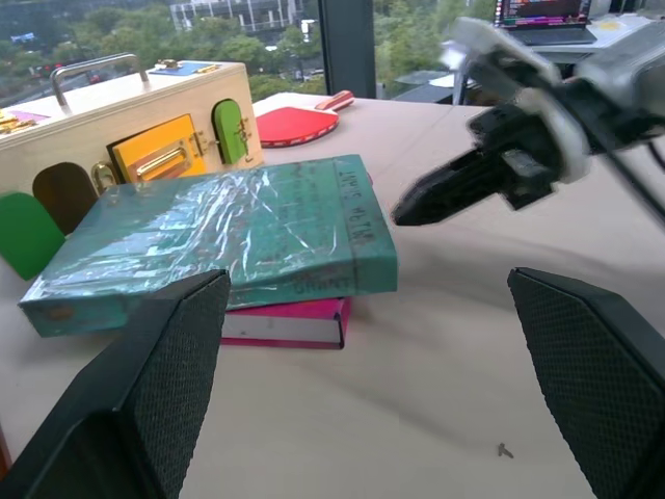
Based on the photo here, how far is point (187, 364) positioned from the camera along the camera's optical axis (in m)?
0.075

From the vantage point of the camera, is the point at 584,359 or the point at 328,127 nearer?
the point at 584,359

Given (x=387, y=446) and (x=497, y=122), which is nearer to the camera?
(x=387, y=446)

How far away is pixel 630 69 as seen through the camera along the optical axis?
0.229 m

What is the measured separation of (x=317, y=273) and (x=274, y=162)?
317 mm

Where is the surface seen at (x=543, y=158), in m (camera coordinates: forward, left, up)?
(0.239, -0.124, 0.055)

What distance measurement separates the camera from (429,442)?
0.206 metres

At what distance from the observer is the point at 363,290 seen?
254 mm

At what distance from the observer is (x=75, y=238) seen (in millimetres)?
295

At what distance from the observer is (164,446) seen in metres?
0.065

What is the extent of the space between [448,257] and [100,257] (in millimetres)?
255

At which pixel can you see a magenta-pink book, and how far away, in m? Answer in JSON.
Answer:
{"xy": [286, 321], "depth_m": 0.253}

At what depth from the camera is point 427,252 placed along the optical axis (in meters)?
0.341

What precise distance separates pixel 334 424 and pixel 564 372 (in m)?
0.164

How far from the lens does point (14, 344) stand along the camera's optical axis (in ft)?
0.934

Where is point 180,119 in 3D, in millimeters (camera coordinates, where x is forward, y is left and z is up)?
(405, 152, 132)

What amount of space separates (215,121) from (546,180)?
33.7 cm

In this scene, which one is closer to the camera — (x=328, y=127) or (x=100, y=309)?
(x=100, y=309)
